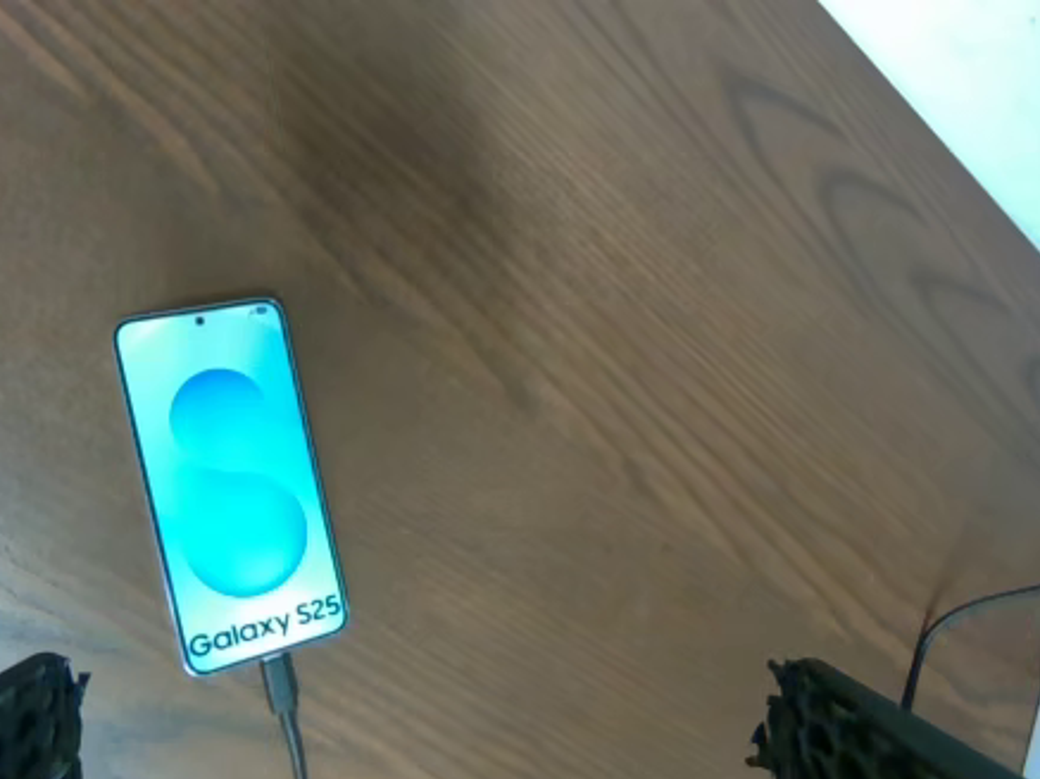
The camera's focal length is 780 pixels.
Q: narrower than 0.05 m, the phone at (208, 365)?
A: no
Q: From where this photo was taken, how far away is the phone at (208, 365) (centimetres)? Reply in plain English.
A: The range from the camera to the phone at (208, 365) is 31.2 cm.
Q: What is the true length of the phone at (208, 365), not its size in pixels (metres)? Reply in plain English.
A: Lengthwise, the phone at (208, 365) comes in at around 0.144 m.
